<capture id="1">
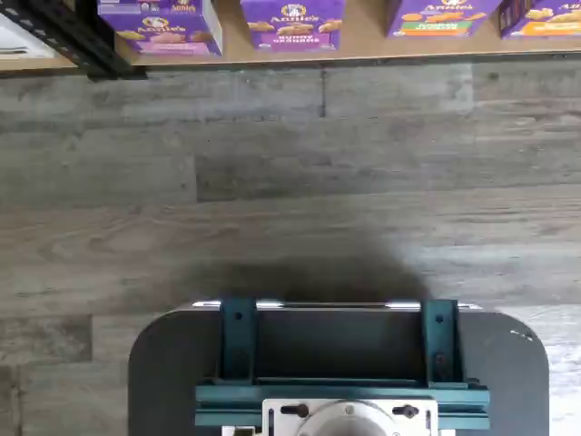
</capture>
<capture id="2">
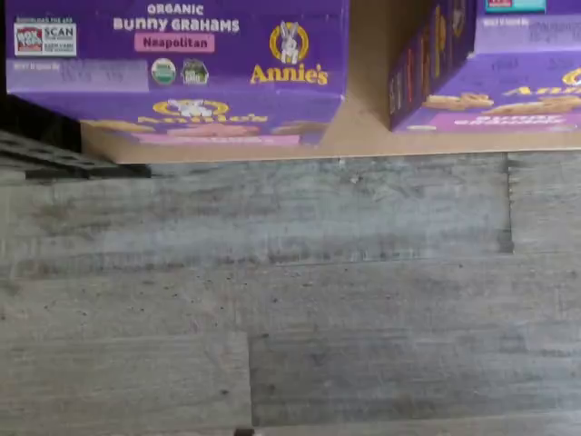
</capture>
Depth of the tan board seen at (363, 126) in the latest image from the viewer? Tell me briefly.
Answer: Around 42.2 cm.
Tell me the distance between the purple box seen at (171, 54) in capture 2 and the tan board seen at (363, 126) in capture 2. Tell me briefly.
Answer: roughly 22.6 cm
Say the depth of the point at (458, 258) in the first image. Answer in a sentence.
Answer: I'd say 97.7 cm.
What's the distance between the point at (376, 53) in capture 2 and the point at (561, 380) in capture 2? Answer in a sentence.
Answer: My estimate is 32.7 cm.
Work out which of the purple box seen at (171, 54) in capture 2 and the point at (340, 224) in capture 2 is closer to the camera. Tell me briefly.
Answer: the purple box seen at (171, 54) in capture 2
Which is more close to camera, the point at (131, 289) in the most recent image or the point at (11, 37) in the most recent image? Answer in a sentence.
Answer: Pretty sure it's the point at (11, 37) in the most recent image.
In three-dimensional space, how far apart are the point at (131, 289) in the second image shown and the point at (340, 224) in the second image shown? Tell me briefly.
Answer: About 19.7 cm.
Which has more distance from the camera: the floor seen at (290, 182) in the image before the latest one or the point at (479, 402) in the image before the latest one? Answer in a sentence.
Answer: The floor seen at (290, 182) in the image before the latest one is more distant.
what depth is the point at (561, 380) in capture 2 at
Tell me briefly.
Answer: 49.0 cm, roughly.
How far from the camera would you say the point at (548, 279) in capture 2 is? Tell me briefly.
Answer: Approximately 49.1 cm.
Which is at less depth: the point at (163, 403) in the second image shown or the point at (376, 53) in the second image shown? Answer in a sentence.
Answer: The point at (376, 53) in the second image shown is nearer.
